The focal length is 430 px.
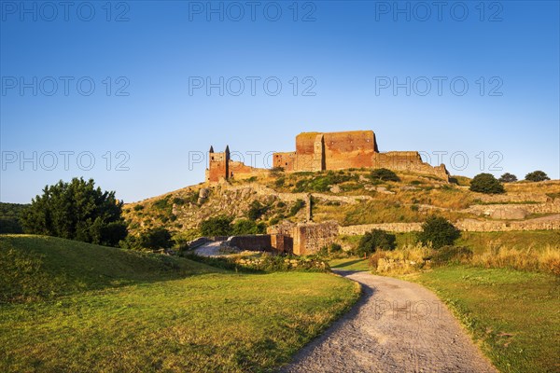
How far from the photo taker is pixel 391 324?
8984 millimetres

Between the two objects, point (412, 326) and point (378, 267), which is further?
point (378, 267)

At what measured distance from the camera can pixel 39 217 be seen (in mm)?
22594

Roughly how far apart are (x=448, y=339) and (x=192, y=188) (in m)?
65.6

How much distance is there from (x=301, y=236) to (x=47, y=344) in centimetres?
2887

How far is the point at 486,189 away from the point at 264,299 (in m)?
43.0

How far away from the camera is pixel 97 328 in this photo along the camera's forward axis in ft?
23.2

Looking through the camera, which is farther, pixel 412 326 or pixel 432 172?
pixel 432 172

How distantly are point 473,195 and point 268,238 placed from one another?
21.9 meters

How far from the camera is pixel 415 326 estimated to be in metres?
8.77

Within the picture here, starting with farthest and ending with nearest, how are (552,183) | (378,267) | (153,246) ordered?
(552,183), (153,246), (378,267)

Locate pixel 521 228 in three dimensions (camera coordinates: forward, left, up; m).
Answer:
(26.52, -14.77, -2.60)

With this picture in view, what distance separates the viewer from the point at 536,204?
33.5 m

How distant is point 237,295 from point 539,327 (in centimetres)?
669

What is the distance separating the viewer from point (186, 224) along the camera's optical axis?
55.3 m

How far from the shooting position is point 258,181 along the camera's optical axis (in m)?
67.1

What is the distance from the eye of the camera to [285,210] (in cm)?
4981

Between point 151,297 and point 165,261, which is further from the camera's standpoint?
point 165,261

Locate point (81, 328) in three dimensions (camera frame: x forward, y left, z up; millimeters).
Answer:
(7074, 3240, -2325)

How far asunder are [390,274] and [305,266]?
3.89 meters

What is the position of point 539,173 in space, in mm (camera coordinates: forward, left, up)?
(68750, -41113, 2000)

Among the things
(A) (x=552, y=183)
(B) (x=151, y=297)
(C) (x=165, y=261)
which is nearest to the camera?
(B) (x=151, y=297)

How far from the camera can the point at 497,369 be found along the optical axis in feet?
20.0
